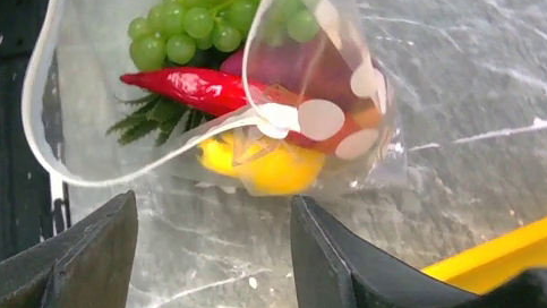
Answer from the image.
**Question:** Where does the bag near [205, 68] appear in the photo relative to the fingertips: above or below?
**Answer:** Above.

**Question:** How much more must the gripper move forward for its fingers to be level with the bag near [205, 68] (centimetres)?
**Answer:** 14.6 centimetres.

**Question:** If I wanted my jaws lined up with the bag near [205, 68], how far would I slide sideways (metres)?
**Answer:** Left by 0.012 metres.

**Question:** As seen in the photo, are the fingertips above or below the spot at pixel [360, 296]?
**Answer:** Above.

